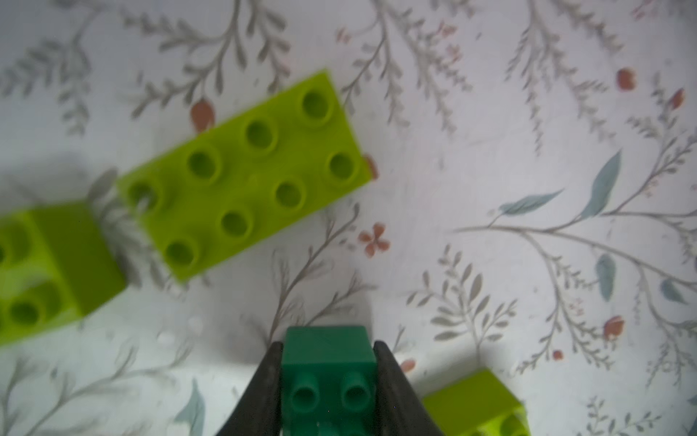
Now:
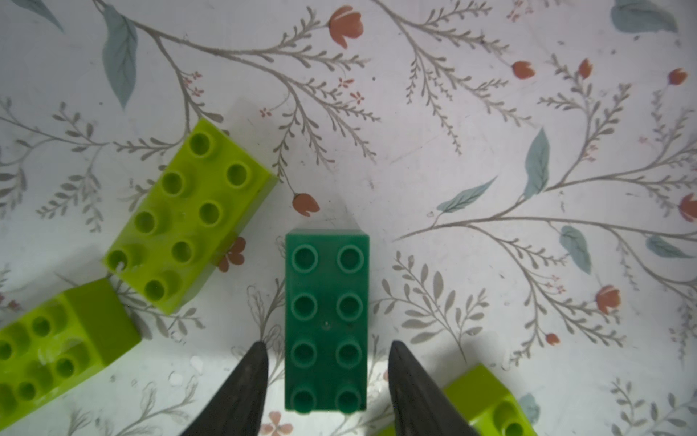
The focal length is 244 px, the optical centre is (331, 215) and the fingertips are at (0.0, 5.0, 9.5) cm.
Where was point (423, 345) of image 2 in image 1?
[444, 343]
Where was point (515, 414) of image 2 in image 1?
[523, 425]
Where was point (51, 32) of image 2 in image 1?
out of view
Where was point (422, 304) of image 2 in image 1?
[455, 303]
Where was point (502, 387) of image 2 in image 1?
[512, 398]
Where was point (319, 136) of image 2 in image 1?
[400, 88]
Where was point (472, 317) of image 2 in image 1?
[497, 324]
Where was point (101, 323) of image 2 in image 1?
[79, 262]
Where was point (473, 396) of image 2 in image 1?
[483, 401]
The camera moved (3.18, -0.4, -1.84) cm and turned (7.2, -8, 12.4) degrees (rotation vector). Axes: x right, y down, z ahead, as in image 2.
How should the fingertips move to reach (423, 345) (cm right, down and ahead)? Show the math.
In image 1: (444, 343)
Lens distortion: small
Without the rotation = (444, 343) rotated by (-7.2, 8, -12.4) degrees = (533, 362)
Disparity in x = 533 - 423 = 110 px
Pixels from centre = 533 - 331 = 202 px
Depth = (focal length × move right - pixels from centre × move ahead) / disparity = (244 × 3.18 - 202 × (-1.84)) / 110 = (775.92 - (-371.68)) / 110 = 1147.6 / 110 = 10.4 cm
Right of the camera ≈ 4.0 cm
Down from the camera ≈ 5.2 cm
From the fingertips = (right, down, depth) - fingertips = (4.0, 5.2, 10.4) - (0.0, 5.0, 9.5) = (4.0, 0.2, 0.9) cm
If I closed now, would that point be between the fingertips? maybe
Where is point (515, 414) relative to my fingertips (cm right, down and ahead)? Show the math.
In image 1: (523, 425)
Lens distortion: small
Without the rotation = (523, 425) rotated by (-7.2, 8, -12.4) degrees = (678, 460)
Disparity in x = 678 - 515 = 163 px
Pixels from centre = 678 - 331 = 347 px
Depth = (focal length × move right - pixels from centre × move ahead) / disparity = (244 × 3.18 - 347 × (-1.84)) / 163 = (775.92 - (-638.48)) / 163 = 1414.4 / 163 = 8.7 cm
Right of the camera ≈ 6.6 cm
Down from the camera ≈ 6.6 cm
From the fingertips = (right, down, depth) - fingertips = (6.6, 6.6, 8.7) - (0.0, 5.0, 9.5) = (6.6, 1.6, -0.8) cm
If I closed now, would that point be between the fingertips? no
